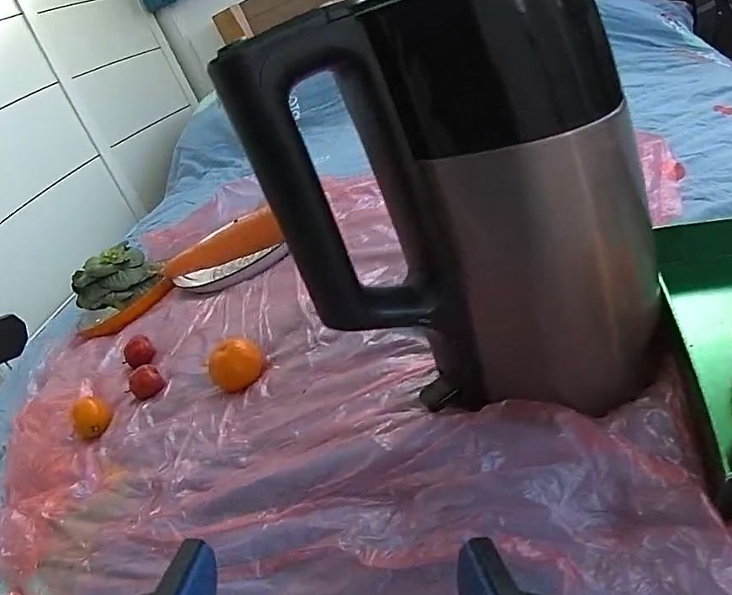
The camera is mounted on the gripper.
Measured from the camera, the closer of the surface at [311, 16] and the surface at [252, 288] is the surface at [311, 16].
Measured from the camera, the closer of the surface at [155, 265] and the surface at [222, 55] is the surface at [222, 55].
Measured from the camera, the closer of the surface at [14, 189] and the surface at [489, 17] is the surface at [489, 17].
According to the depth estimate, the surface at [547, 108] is 0.193 meters from the camera.
